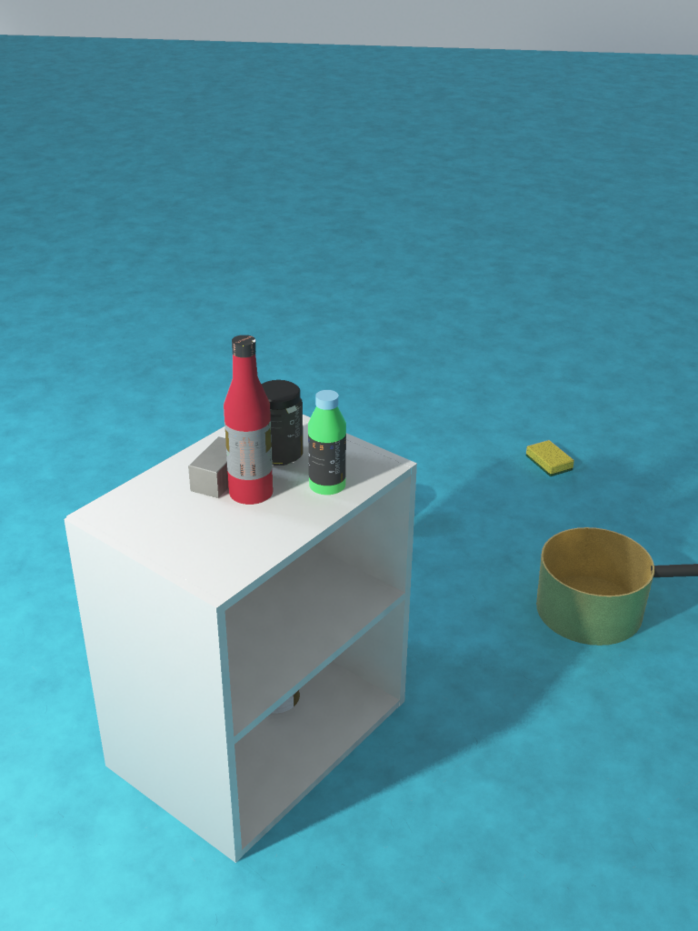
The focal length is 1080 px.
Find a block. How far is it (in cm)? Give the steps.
Pixel: (210, 470)
Edge pixels: (188, 469), (226, 466)
Apparent span = sqrt((226 - 188)^2 + (469 - 466)^2) = 38 px
Actual span ≈ 5.2 cm
Depth = focal length * actual span / apparent span = 1080 * 5.2 / 38 = 147.8 cm
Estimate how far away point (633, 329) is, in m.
2.987
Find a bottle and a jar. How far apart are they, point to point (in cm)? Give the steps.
Bottle: at (247, 428), depth ≈ 138.5 cm
Jar: at (284, 421), depth ≈ 148.6 cm
Gap across the image ≈ 4.4 cm
Depth gap = 148.6 - 138.5 = 10.1 cm
Distance = sqrt(gap across the image^2 + depth gap^2) = sqrt(4.4^2 + 10.1^2) = 11.0 cm
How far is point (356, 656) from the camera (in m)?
1.807
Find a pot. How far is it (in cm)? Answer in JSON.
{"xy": [601, 575], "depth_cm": 206.3}
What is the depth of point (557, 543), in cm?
201.0
